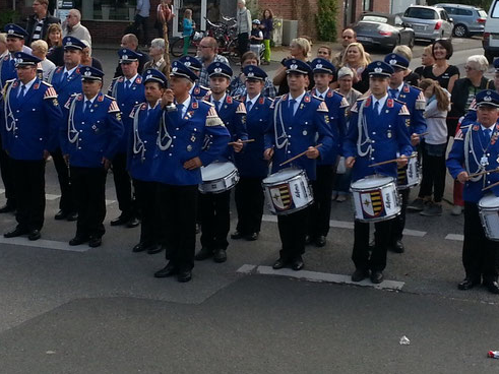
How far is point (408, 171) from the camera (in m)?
8.781
